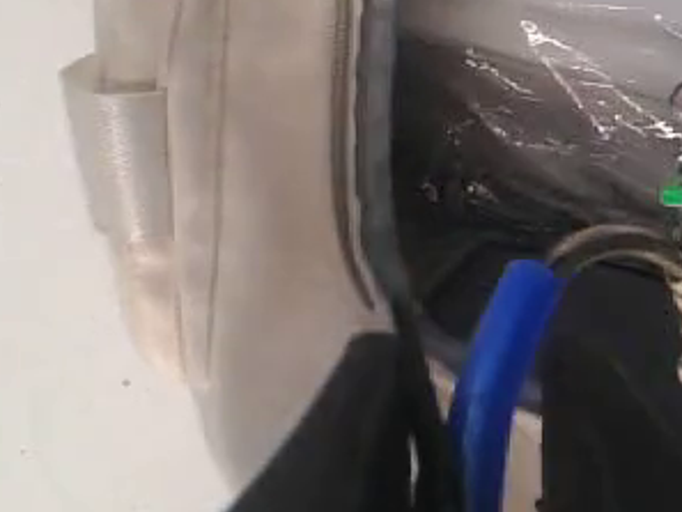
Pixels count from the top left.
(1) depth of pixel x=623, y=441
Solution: 93 millimetres
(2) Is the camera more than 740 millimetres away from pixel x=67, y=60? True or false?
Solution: false
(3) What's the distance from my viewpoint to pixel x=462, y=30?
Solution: 310 millimetres
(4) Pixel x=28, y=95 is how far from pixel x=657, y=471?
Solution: 451 millimetres
